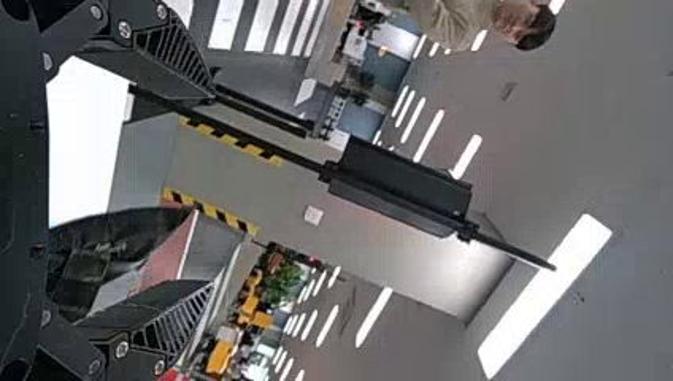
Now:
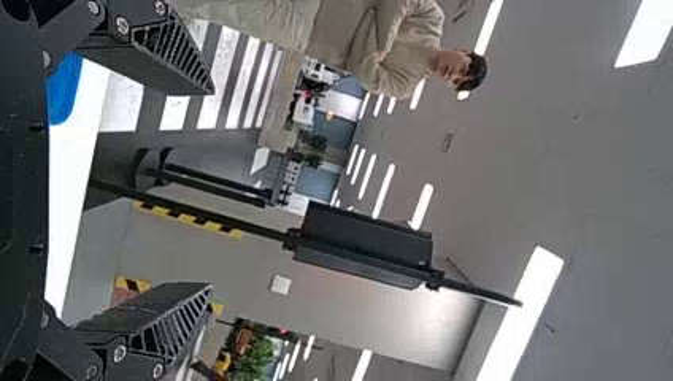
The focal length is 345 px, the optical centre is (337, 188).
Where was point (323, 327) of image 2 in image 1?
[349, 261]
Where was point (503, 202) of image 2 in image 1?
[557, 163]
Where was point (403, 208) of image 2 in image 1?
[447, 156]
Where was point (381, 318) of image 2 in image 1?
[407, 261]
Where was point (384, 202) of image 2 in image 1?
[428, 148]
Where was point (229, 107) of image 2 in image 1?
[278, 32]
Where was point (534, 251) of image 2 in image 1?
[580, 218]
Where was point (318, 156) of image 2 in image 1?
[364, 93]
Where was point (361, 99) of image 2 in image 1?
[418, 36]
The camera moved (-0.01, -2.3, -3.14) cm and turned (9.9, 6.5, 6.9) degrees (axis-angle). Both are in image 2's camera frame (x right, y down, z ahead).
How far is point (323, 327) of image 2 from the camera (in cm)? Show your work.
Match in image 1: (349, 261)
Lens distortion: small
Corrected for the turn = (349, 261) rotated by (-9.9, -6.5, -6.9) degrees = (322, 327)
Parallax in x = 322 - 323 = -1 px, too small to triangulate
Depth ≈ 247.7 cm
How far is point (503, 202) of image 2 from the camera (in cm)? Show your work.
Match in image 1: (557, 163)
Lens distortion: small
Corrected for the turn = (557, 163) rotated by (-9.9, -6.5, -6.9) degrees = (504, 200)
Parallax in y = 200 - 202 = -2 px, too small to triangulate
Depth ≈ 273.0 cm
